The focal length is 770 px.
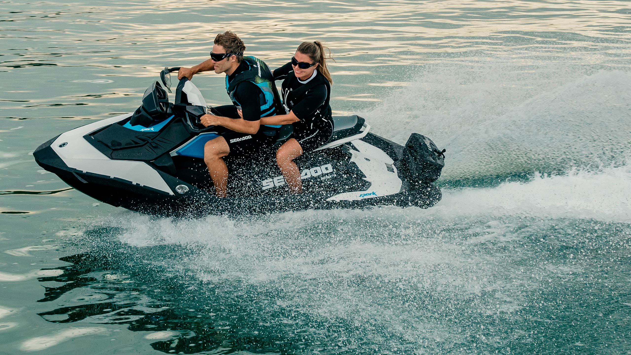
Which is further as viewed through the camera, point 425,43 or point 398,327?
point 425,43

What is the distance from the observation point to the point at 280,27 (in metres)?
16.1

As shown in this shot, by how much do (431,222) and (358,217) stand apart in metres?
0.64

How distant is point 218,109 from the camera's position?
6.85 metres

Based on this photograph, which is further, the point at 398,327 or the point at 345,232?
the point at 345,232

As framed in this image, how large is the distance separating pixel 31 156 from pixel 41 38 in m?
6.93

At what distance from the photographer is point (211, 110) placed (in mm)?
6819

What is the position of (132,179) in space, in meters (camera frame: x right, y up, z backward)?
(-1.52, -0.02, -6.32)

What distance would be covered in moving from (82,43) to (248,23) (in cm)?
371

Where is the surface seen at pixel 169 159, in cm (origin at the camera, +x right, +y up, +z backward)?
(-123, 15, -642)

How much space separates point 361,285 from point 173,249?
5.26ft

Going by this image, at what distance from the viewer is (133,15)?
1709 cm

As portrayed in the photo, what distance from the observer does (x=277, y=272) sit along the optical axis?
18.6 ft

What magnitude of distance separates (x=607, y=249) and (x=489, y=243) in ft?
2.93

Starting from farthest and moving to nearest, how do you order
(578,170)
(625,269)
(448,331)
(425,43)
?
(425,43) > (578,170) > (625,269) > (448,331)

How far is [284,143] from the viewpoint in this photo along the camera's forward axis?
6.69m

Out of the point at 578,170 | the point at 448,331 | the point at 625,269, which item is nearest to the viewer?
the point at 448,331

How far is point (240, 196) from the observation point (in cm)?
662

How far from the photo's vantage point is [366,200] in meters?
6.90

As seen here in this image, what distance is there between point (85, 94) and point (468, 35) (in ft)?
25.7

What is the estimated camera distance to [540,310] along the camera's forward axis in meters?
5.13

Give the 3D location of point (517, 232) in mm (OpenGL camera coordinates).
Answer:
(1669, -456, -6503)

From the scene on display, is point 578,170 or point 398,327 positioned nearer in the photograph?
point 398,327
